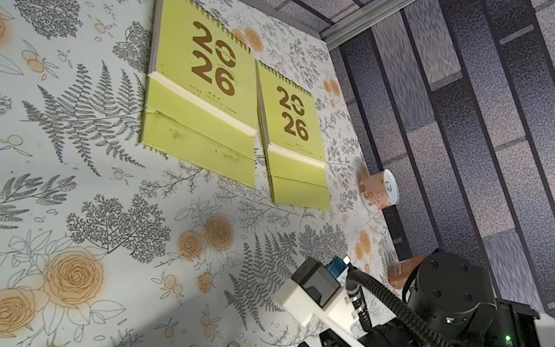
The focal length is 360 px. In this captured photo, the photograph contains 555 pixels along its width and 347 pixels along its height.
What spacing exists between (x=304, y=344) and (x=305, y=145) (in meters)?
0.34

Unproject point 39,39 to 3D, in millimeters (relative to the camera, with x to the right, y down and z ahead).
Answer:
(-190, -105, 378)

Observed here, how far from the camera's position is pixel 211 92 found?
499 mm

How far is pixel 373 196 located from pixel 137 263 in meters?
0.51

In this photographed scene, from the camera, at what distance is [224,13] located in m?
0.60

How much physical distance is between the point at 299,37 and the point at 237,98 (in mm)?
317

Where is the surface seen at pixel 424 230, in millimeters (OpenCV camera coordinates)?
(364, 134, 845)

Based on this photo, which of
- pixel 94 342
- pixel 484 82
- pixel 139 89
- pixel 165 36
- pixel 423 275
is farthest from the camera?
pixel 484 82

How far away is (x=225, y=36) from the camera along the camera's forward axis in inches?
22.05

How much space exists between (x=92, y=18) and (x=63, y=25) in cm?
3.3

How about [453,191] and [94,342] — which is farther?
[453,191]

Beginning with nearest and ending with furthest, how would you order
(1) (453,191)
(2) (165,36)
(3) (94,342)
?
(3) (94,342)
(2) (165,36)
(1) (453,191)

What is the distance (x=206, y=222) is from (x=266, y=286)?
0.11 meters

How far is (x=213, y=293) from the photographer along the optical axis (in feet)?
1.36

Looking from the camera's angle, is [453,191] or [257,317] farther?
[453,191]

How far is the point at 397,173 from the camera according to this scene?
0.88m

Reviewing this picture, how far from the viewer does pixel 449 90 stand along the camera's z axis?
785 mm

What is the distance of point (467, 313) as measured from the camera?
272 millimetres

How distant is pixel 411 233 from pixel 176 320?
0.65 m

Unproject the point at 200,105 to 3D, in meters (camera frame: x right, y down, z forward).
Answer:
(-0.084, -0.076, 0.485)

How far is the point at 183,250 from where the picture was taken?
0.41 m

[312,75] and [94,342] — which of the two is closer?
[94,342]

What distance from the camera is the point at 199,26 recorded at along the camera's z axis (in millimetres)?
522
